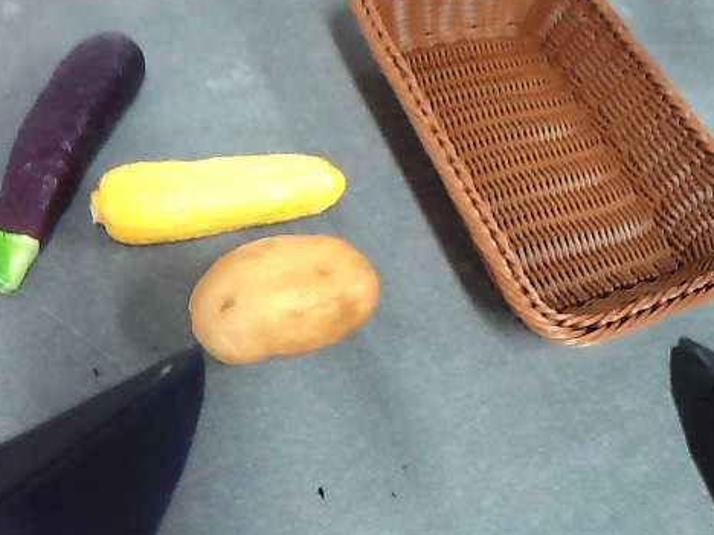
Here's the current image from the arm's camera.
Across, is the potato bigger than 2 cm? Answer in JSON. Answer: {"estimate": true}
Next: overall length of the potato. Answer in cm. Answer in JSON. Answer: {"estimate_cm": 9.3}
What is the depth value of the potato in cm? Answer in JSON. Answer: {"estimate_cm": 32.7}
